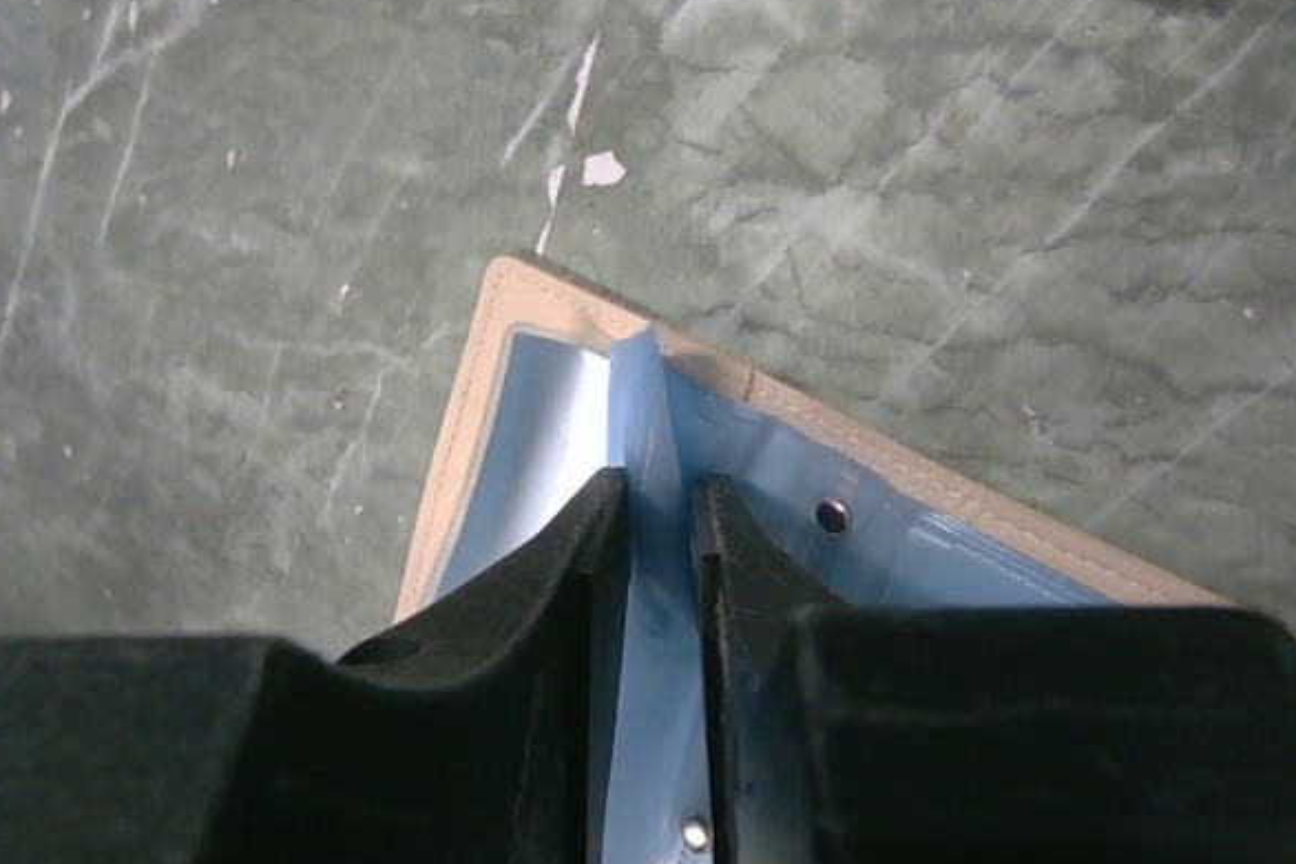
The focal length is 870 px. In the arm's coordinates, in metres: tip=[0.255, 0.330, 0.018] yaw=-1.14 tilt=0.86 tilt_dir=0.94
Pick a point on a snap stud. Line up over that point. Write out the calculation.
Snap stud: pixel (830, 515)
Spot straight below the gripper: (684, 480)
Gap right in the picture ≈ 0.023 m
Gap up in the picture ≈ -0.004 m
Picture right, in the arm's axes = (cos(yaw), sin(yaw)) = (cos(-1.14), sin(-1.14)) = (0.418, -0.909)
Picture up, in the arm's axes = (-sin(yaw), cos(yaw)) = (0.909, 0.418)
Move = gap right × picture right + gap up × picture up = 0.023 × (0.418, -0.909) + (-0.004) × (0.909, 0.418) = (0.006, -0.023) m
New position = tip + move = (0.255, 0.330) + (0.006, -0.023) = (0.261, 0.307) m
Length of the move = √(0.006² + (-0.023)²) = 0.024 m
Lined up already (within 0.02 m)? 0.024 ≥ 0.02, so no
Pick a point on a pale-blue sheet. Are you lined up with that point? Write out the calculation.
Pale-blue sheet: pixel (642, 416)
Spot straight below the gripper: (684, 480)
Gap right in the picture ≈ -0.010 m
Gap up in the picture ≈ 0.010 m
Picture right, in the arm's axes = (cos(yaw), sin(yaw)) = (cos(-1.14), sin(-1.14)) = (0.418, -0.909)
Picture up, in the arm's axes = (-sin(yaw), cos(yaw)) = (0.909, 0.418)
Move = gap right × picture right + gap up × picture up = -0.010 × (0.418, -0.909) + 0.010 × (0.909, 0.418) = (0.005, 0.013) m
New position = tip + move = (0.255, 0.330) + (0.005, 0.013) = (0.260, 0.343) m
Length of the move = √(0.005² + 0.013²) = 0.014 m
Lined up (within 0.02 m)? 0.014 < 0.02, so yes
